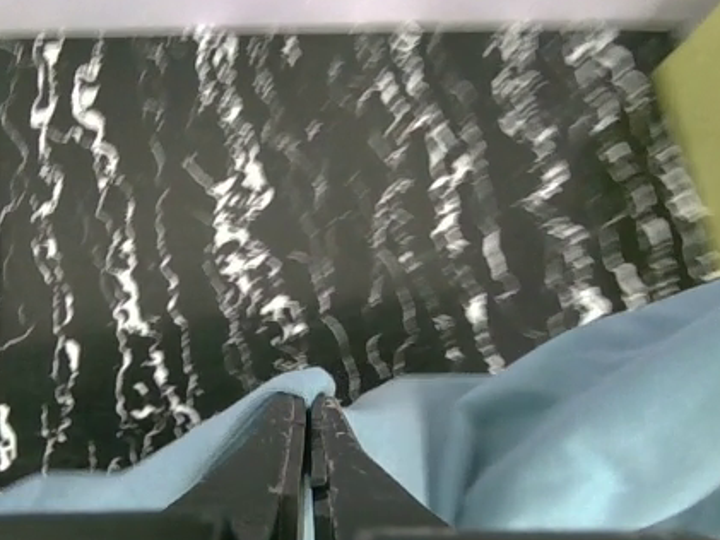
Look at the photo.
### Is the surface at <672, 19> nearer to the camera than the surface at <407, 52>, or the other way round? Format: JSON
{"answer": "surface at <407, 52>"}

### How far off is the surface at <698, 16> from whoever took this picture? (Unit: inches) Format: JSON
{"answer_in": 34.9}

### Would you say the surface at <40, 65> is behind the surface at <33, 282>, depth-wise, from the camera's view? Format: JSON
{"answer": true}

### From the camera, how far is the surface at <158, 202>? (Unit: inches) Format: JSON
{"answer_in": 24.3}

